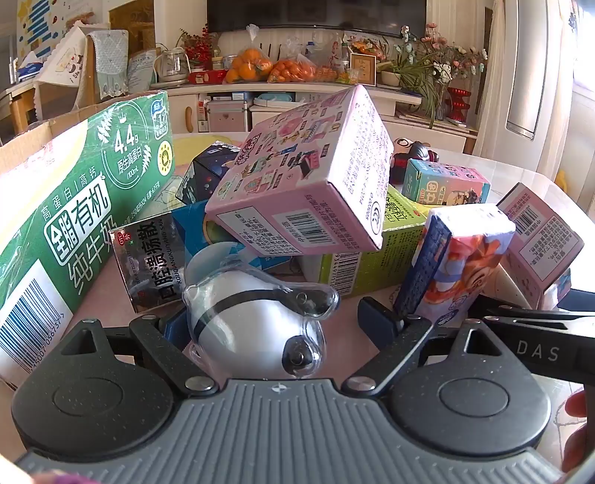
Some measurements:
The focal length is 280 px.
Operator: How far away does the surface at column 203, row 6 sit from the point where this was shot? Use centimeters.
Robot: 110.9 cm from the camera.
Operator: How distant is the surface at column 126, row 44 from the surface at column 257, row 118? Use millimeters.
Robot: About 1136 mm.
